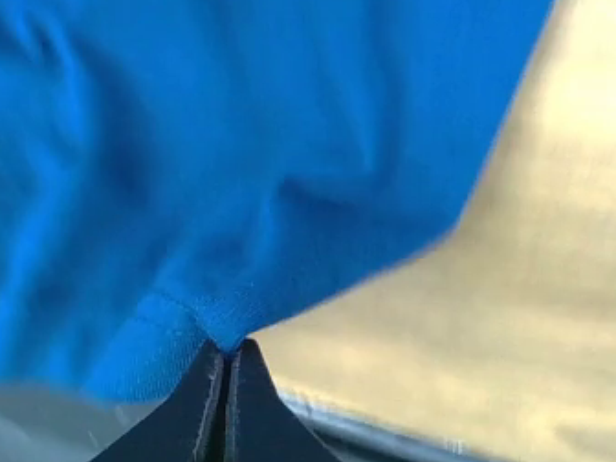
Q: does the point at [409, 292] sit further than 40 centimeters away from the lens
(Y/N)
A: N
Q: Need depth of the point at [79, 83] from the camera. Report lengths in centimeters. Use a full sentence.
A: Looking through the camera, the point at [79, 83] is about 18.0 centimeters away.
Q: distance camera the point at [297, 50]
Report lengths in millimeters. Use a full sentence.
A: Measured from the camera, the point at [297, 50] is 167 millimeters away.
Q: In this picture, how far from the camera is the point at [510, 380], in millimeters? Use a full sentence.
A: The distance from the camera to the point at [510, 380] is 189 millimeters.
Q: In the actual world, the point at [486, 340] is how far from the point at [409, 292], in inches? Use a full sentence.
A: The 3D distance between the point at [486, 340] and the point at [409, 292] comes to 0.9 inches.
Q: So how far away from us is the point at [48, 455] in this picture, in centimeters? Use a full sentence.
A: Looking through the camera, the point at [48, 455] is about 27.2 centimeters away.
